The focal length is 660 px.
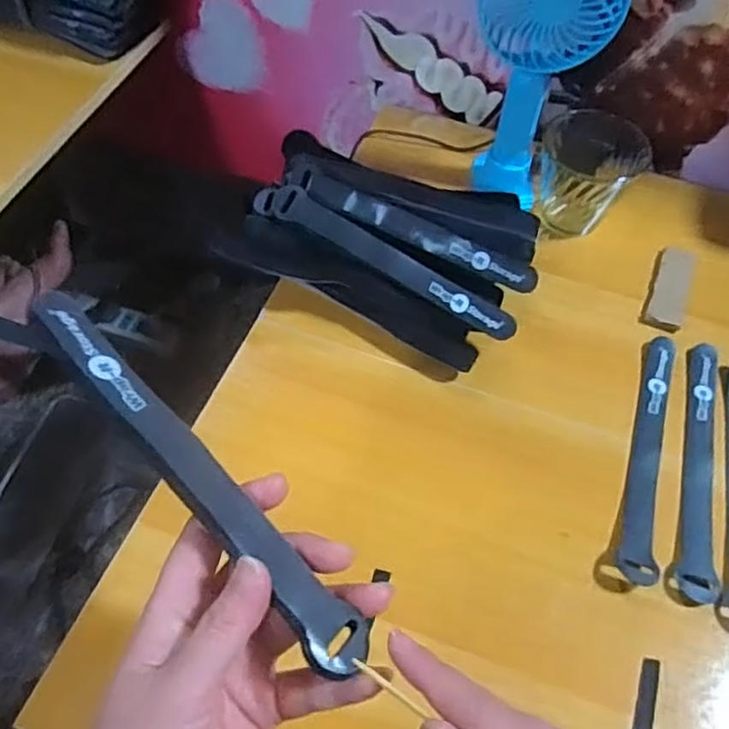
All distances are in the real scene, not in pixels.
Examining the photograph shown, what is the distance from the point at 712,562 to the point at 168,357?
89.1 centimetres

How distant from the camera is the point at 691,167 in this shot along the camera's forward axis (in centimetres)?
70.0

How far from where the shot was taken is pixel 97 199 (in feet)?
3.92

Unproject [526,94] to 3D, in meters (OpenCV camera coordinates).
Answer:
(0.138, -0.230, 0.566)

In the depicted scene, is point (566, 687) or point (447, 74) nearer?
point (566, 687)

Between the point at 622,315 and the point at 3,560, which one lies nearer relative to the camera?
the point at 622,315

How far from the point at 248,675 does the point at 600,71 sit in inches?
24.45

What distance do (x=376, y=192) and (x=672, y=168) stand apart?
1.192 ft

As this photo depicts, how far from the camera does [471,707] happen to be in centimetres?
23.2

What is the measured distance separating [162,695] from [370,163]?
1.799ft

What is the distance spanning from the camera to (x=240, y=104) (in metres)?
0.82

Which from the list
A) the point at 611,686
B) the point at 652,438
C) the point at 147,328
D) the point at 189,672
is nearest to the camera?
the point at 189,672

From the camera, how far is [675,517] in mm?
444

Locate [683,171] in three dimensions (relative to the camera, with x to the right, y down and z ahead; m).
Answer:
(0.340, -0.206, 0.708)

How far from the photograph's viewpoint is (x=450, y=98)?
724mm

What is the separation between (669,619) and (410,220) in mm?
336

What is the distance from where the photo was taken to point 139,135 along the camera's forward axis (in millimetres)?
1178

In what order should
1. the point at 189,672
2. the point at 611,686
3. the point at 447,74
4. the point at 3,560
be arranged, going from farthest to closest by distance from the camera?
the point at 3,560 → the point at 447,74 → the point at 611,686 → the point at 189,672

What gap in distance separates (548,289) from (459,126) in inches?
10.81

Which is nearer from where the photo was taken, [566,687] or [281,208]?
[566,687]

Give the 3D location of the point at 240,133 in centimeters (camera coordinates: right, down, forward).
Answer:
(-15.8, -29.6, 84.7)

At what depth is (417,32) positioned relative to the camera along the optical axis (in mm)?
685

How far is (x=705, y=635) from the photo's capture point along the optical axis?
1.321 ft
